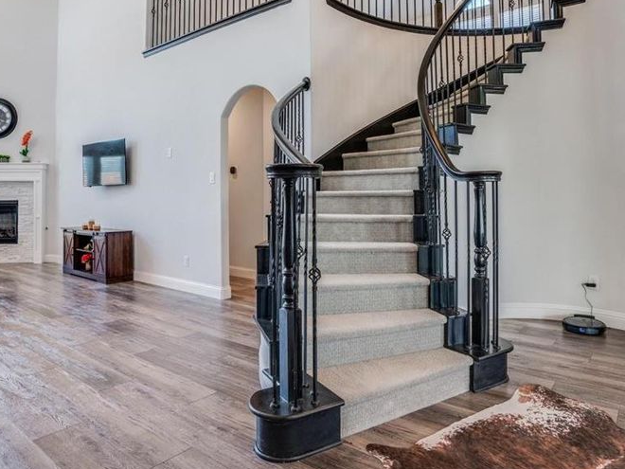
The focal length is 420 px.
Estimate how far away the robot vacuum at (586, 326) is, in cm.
329.5
